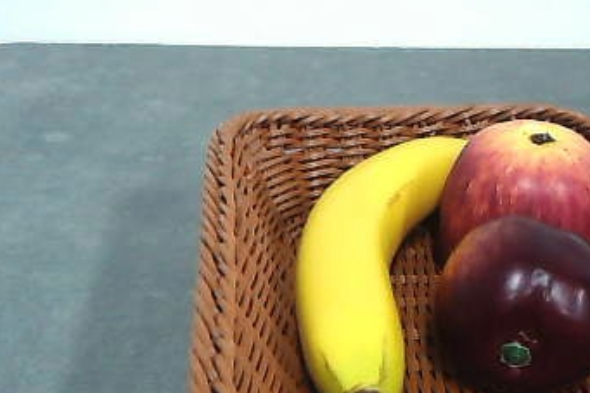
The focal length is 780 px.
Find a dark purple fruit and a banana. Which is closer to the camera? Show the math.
Dark purple fruit: pixel (523, 303), depth ≈ 26.7 cm
Banana: pixel (355, 231), depth ≈ 31.7 cm
Compare the depths: 26.7 < 31.7
Closer: dark purple fruit
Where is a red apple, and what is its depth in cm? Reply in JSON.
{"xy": [519, 167], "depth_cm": 31.8}
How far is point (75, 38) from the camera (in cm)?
69.4
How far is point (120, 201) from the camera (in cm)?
44.8
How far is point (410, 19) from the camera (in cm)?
69.6
